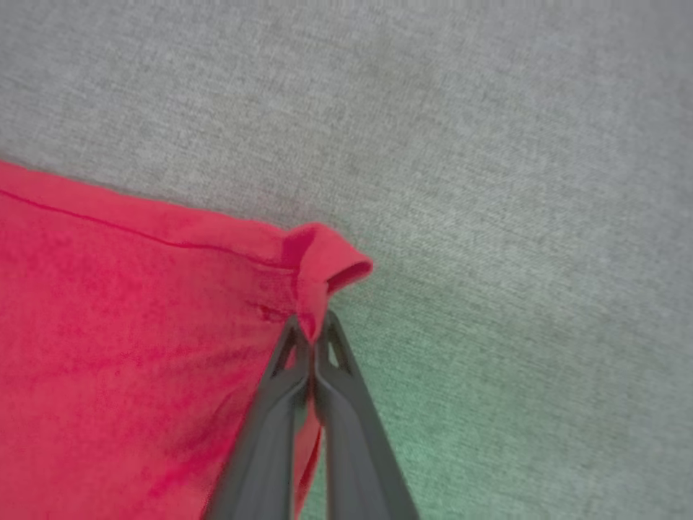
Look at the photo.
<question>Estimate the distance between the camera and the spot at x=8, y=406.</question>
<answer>around 8.8 cm</answer>
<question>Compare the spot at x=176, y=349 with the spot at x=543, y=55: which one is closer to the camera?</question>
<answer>the spot at x=176, y=349</answer>
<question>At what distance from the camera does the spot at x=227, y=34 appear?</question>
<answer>around 12.0 cm</answer>
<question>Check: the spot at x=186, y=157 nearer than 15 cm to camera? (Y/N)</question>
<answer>Y</answer>
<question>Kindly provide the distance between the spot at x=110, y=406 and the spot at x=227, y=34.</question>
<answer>around 12.7 cm</answer>
